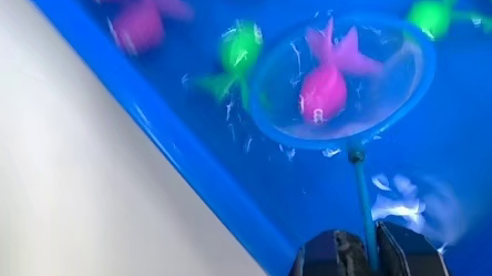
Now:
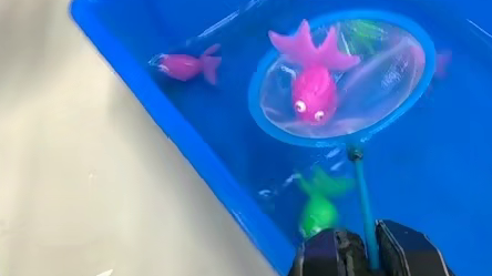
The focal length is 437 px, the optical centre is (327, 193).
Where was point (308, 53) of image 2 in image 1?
moved
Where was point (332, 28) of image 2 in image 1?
moved
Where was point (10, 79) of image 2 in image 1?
out of view
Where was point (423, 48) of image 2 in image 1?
moved
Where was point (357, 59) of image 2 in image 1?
moved
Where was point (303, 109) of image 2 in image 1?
moved
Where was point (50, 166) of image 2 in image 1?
out of view
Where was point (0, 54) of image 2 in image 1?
out of view
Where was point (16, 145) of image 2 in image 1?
out of view
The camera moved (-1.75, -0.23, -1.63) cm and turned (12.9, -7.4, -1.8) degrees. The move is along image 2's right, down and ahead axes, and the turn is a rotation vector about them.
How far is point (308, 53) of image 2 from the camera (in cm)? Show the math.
Match in image 1: it moved, so can't triangulate
Depth by eye ≈ 18.7 cm
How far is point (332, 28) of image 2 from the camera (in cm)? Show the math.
Match in image 1: it moved, so can't triangulate
Depth by eye ≈ 18.6 cm
